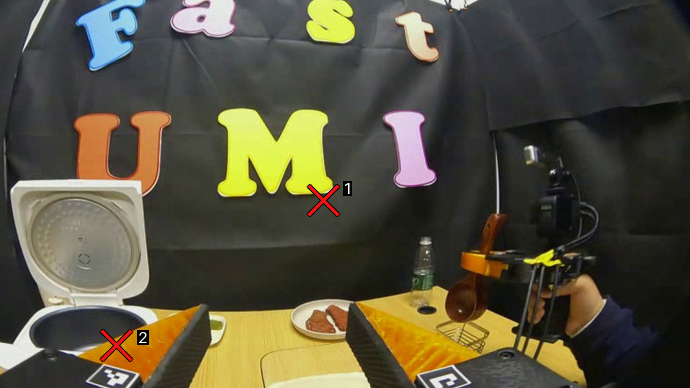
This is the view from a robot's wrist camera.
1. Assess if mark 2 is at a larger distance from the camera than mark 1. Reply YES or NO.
NO.
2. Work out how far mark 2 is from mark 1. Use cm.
76.2 cm.
